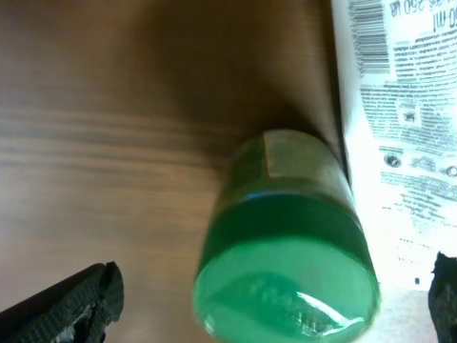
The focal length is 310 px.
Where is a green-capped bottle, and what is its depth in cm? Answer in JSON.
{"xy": [287, 291], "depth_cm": 9.6}
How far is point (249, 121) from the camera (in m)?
0.163
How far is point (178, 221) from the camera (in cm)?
20.0
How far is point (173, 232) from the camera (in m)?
0.204
